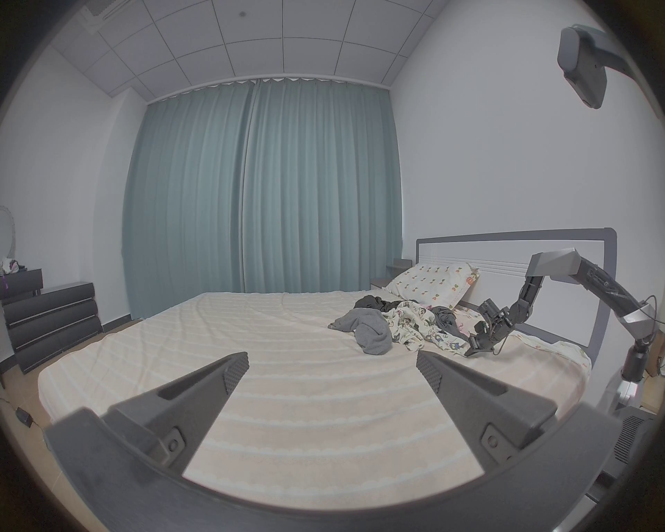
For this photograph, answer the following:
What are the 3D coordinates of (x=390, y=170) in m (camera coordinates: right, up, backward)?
(0.658, 1.057, -1.803)

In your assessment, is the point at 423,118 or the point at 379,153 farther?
the point at 379,153

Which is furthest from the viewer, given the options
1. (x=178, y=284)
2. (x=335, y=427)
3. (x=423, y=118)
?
(x=178, y=284)

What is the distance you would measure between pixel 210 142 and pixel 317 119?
1.188 m

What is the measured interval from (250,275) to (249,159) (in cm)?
117.3

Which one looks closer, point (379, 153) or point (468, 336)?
point (468, 336)

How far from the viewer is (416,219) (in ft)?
5.238

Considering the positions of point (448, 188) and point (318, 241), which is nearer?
point (448, 188)

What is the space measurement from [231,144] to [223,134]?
0.617ft

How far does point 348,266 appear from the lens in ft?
5.991

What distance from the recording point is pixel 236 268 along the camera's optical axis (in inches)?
63.89

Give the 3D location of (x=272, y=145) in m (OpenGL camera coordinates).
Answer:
(-0.604, 1.221, -1.582)

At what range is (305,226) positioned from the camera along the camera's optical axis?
1718mm

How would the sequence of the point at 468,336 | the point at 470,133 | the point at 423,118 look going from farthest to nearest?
the point at 423,118 → the point at 470,133 → the point at 468,336

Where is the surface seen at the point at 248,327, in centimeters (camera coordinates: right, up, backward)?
(-39.1, -29.4, -77.5)

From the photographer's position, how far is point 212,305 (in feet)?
3.534

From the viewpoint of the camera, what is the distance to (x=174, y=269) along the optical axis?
5.009ft

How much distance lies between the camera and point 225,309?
3.272 ft

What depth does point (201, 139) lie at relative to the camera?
1437 mm

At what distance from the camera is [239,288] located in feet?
5.391

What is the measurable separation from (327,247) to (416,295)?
987 millimetres

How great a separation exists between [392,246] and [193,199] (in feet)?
7.209

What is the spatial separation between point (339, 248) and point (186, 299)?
5.620 ft
